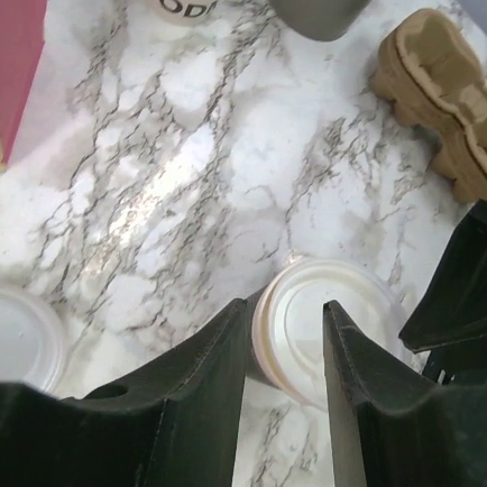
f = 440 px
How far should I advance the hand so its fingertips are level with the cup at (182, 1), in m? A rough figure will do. 0.30 metres
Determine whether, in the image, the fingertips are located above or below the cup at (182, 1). Below
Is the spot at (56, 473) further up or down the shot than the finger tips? Down
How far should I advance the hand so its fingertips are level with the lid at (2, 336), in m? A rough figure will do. 0.05 metres
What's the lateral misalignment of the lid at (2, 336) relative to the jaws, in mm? 174 millimetres left
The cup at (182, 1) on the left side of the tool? Yes
